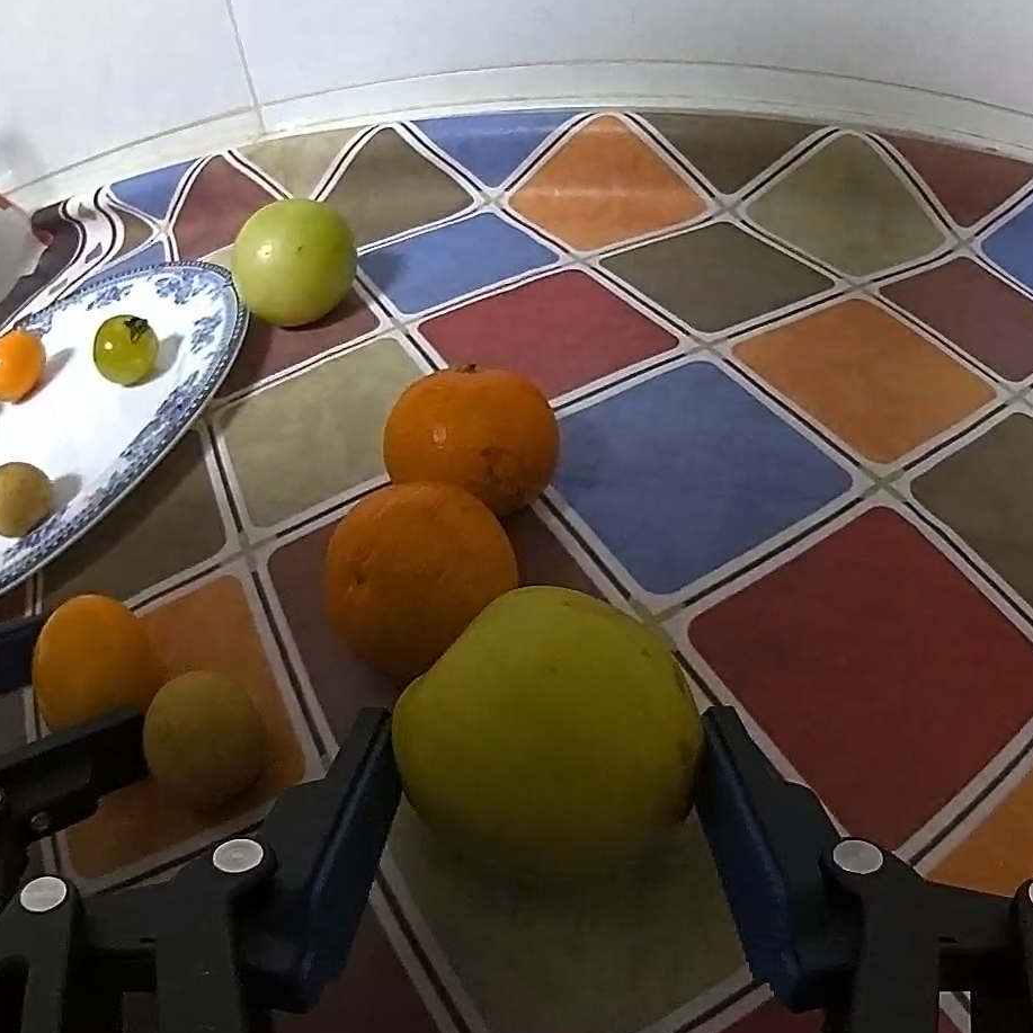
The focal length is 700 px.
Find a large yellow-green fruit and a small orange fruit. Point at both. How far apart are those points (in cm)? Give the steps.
Large yellow-green fruit: at (545, 744), depth ≈ 9.3 cm
Small orange fruit: at (420, 555), depth ≈ 12.8 cm
Difference across the image ≈ 3.4 cm
Depth difference = 12.8 - 9.3 = 3.5 cm
Distance = sqrt(difference across the image^2 + depth difference^2) = sqrt(3.4^2 + 3.5^2) = 4.9 cm
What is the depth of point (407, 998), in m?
0.105
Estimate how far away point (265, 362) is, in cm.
23.7
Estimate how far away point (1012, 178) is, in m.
0.232
